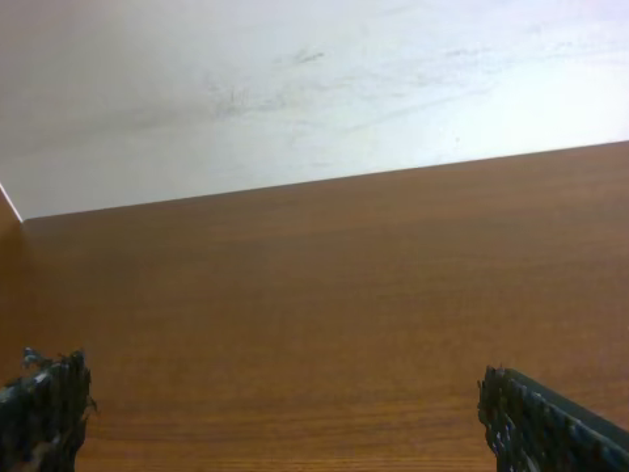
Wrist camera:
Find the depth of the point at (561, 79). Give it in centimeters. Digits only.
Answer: 54.8
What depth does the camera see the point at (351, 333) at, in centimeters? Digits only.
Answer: 35.1
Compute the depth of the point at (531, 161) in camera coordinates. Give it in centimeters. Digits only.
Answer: 57.6
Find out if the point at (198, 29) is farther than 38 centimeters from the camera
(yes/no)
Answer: yes
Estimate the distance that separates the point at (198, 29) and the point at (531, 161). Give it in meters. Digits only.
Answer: 0.468
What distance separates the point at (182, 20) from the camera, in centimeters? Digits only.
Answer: 53.1
